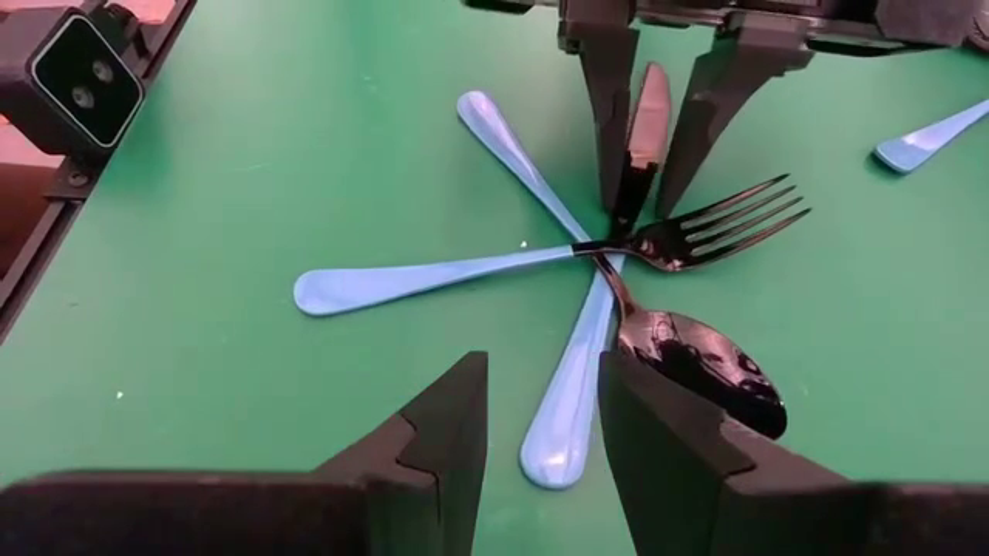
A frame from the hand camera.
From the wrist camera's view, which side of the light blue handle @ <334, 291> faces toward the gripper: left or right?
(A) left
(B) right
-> B
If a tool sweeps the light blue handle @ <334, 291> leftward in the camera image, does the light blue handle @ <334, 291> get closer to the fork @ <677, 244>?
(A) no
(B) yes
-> A
